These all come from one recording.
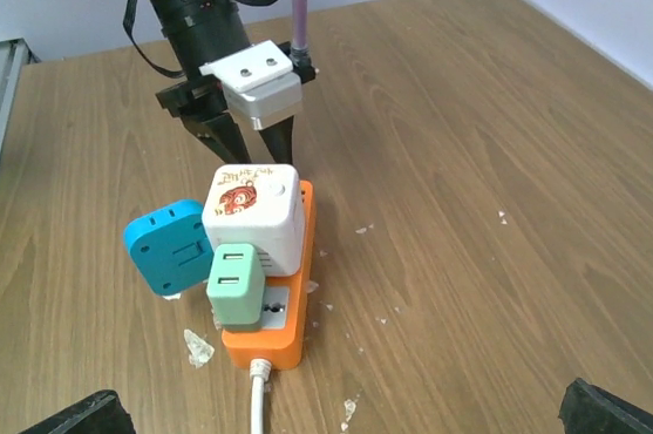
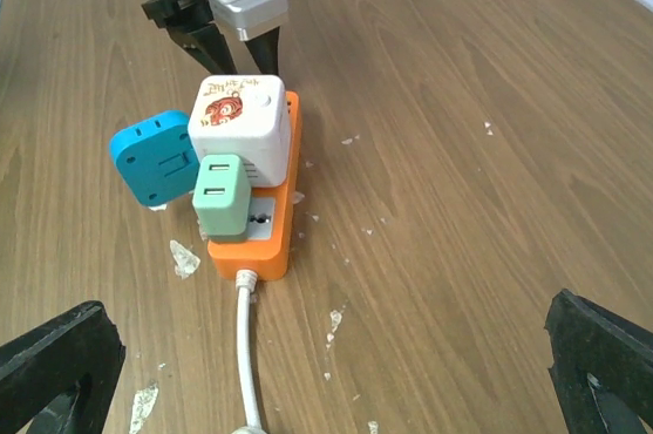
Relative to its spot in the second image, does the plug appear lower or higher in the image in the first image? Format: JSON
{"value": "lower"}
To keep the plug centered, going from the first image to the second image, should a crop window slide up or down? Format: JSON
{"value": "up"}
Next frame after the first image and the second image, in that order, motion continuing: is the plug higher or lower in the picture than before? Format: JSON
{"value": "higher"}
